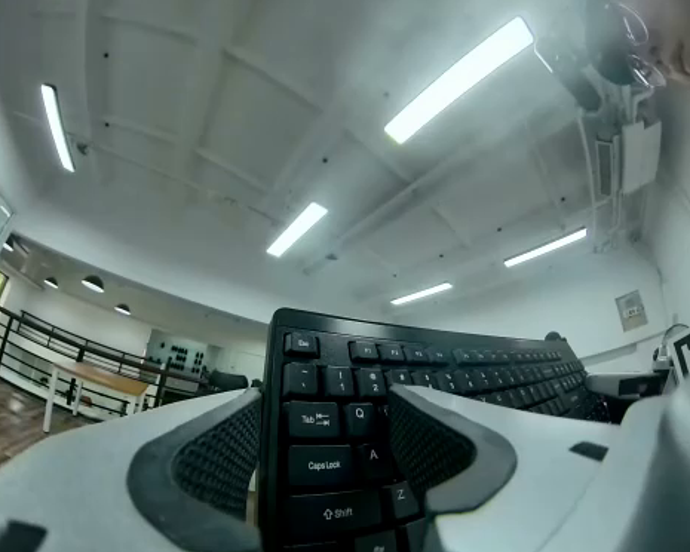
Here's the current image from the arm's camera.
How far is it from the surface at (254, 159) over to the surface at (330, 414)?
306 centimetres.
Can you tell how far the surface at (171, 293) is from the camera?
253 centimetres.
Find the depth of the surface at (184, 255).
278 centimetres.
